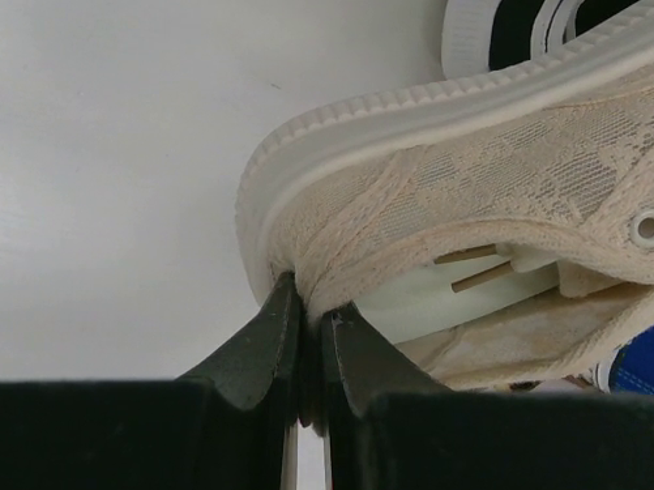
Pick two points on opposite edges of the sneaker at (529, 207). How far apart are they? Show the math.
Physical span ≈ 8.6 cm
Edge pixels: (481, 76), (587, 366)
Apparent span = √((587 - 481)² + (366 - 76)²) = 309 px
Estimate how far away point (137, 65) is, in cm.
29.3
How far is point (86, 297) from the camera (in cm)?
32.6
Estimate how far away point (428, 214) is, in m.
0.118
